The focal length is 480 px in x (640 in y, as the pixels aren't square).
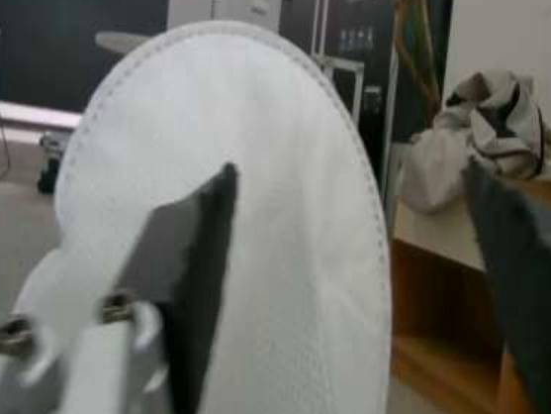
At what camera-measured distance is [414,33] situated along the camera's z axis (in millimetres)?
2295

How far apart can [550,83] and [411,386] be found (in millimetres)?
839

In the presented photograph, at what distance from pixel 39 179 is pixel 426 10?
7.868ft

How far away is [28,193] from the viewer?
9.423ft

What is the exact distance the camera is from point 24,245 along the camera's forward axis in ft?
6.39

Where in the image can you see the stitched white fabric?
(297, 245)

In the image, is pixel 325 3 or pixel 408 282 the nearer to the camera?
pixel 408 282

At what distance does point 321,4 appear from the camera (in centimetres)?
305.4

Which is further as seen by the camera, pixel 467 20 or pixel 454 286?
pixel 467 20

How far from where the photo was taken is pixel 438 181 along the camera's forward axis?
1.06m

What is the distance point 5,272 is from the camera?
165.1 centimetres

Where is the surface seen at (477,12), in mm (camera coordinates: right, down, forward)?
(722, -522, 1659)

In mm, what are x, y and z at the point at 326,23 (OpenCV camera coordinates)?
(327, -863, 2996)

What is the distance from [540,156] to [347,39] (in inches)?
76.91

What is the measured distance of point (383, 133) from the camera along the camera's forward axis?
2.51 meters

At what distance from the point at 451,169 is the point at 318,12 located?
2226mm

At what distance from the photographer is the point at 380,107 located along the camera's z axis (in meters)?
2.53

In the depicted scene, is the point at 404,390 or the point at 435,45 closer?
the point at 404,390
